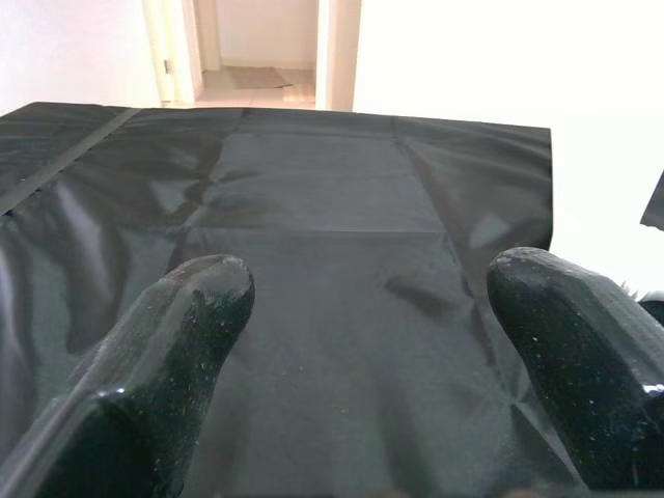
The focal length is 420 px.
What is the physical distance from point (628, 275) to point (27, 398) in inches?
13.54

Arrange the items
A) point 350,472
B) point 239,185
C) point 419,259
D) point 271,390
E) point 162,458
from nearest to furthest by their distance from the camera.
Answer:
point 162,458
point 350,472
point 271,390
point 419,259
point 239,185

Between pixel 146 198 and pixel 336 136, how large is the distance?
0.239 meters

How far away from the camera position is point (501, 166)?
0.460 metres

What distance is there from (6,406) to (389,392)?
182 millimetres

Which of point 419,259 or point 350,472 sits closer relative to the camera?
point 350,472

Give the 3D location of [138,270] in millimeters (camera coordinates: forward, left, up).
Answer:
(286, 136, -11)

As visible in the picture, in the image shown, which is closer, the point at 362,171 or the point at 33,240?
the point at 33,240

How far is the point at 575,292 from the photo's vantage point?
0.237ft

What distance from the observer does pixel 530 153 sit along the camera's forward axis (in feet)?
1.614

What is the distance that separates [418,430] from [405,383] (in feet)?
0.085

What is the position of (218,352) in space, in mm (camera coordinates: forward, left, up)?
(81, 23, -19)

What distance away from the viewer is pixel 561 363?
74mm

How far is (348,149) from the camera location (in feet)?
1.559

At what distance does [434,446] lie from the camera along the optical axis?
0.186 metres

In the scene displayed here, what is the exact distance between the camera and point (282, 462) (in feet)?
0.593

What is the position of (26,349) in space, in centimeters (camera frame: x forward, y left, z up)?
(22.6, 16.8, -5.1)

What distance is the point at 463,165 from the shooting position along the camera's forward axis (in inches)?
18.17

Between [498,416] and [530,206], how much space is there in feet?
0.800

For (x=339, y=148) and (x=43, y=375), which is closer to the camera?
(x=43, y=375)

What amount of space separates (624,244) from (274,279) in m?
0.227

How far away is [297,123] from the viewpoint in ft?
1.747

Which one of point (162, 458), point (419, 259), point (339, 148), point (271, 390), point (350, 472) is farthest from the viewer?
point (339, 148)
